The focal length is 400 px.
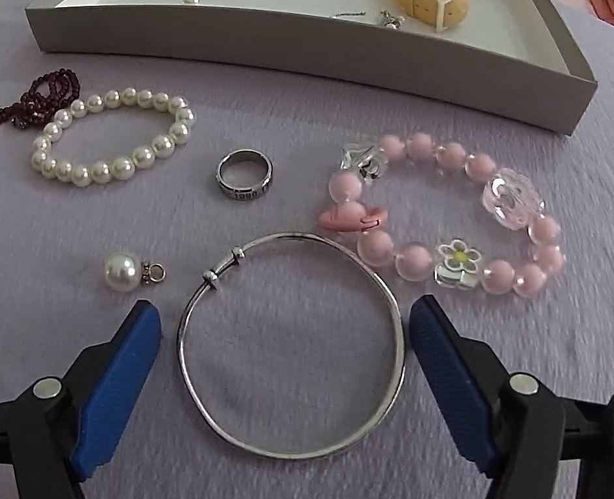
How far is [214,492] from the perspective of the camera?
0.10 meters

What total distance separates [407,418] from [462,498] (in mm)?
33

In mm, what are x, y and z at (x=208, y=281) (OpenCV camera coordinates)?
(-32, 11, 128)

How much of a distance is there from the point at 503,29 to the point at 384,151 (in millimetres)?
166

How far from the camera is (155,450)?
0.336 feet

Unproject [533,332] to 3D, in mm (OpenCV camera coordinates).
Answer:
(79, 31, 124)

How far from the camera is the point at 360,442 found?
0.11 meters

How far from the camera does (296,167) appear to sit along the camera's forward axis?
6.12 inches

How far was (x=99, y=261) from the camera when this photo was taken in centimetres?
13.2

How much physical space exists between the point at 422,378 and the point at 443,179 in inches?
3.16

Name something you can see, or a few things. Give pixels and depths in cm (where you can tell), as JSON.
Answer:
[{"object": "thin silver bangle", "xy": [294, 343]}, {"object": "loose pearl", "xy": [124, 271], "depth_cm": 12.1}, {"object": "pink bead bracelet", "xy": [450, 220]}, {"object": "grey shallow box", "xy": [287, 62], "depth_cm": 17.8}, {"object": "steel ring", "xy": [244, 175]}]

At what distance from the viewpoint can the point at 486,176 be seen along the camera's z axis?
148 mm

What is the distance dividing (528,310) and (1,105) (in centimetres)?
28.1

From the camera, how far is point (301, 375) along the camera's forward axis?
117 millimetres

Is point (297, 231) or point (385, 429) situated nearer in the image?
point (385, 429)

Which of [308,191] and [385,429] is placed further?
[308,191]

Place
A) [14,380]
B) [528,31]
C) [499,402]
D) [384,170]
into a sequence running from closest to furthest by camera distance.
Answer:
[499,402] → [14,380] → [384,170] → [528,31]

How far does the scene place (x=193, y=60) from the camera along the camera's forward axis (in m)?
0.19
